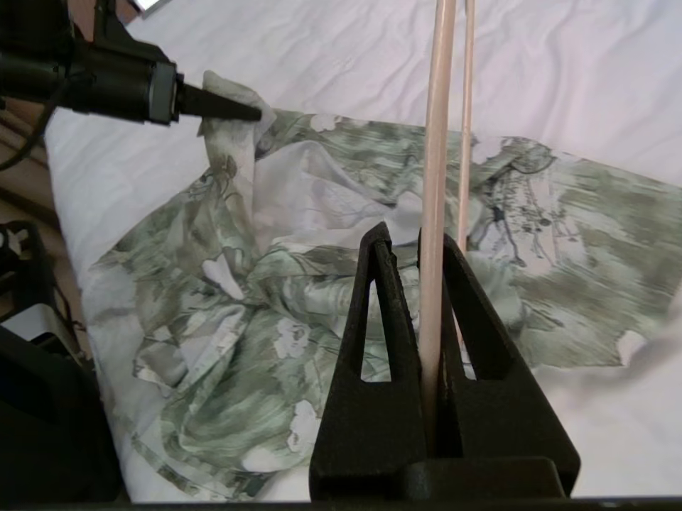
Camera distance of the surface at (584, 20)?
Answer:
390 mm
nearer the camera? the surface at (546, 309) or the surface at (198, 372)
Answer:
the surface at (546, 309)
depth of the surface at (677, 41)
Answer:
341 mm
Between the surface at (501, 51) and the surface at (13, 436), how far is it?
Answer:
541 mm
